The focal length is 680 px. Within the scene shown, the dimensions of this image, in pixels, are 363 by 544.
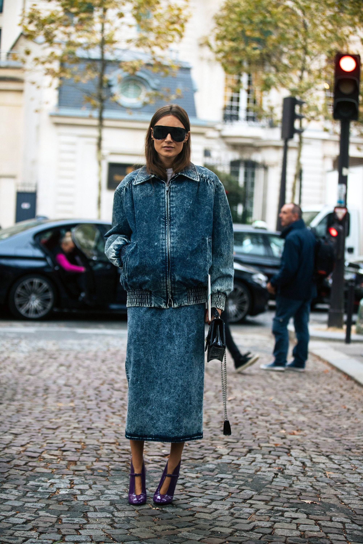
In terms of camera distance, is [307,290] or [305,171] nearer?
[307,290]

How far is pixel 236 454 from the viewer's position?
4375 mm

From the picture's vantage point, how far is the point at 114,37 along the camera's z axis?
20906 mm

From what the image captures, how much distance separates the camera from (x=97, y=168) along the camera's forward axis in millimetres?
22609

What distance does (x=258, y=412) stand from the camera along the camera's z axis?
5531 mm

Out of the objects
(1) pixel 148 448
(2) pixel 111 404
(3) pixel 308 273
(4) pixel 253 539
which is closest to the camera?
(4) pixel 253 539

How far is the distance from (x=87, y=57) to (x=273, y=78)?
612 centimetres

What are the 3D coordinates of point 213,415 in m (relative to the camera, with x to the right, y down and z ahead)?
(0.25, 1.12, 5.33)

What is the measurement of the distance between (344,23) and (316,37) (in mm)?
1866

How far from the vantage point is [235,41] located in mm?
23781

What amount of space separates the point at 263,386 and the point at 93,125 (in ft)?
61.8

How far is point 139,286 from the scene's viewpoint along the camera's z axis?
3326 millimetres

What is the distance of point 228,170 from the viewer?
28234mm

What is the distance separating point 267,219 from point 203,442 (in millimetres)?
26130

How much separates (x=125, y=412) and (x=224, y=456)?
1185mm

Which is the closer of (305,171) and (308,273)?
(308,273)

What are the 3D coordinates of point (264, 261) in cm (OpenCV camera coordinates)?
(165, -21, 1358)

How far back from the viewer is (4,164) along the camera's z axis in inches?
1122

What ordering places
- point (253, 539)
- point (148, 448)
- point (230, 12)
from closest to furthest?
point (253, 539) < point (148, 448) < point (230, 12)

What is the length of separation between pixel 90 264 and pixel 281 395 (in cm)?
480

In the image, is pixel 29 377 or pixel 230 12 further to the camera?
pixel 230 12

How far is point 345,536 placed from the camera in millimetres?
3123

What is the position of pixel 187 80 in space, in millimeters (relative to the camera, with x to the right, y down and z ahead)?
(212, -6888, 24578)
